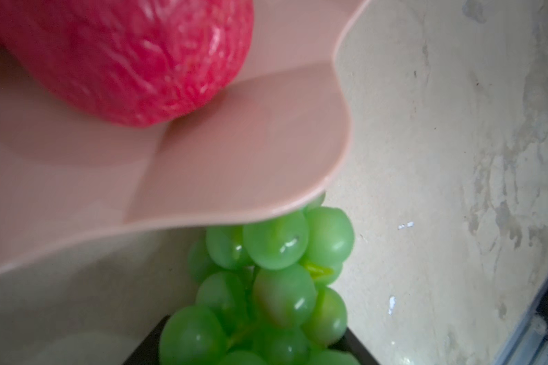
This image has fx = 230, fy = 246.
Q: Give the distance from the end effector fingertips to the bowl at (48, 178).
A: 0.083 m
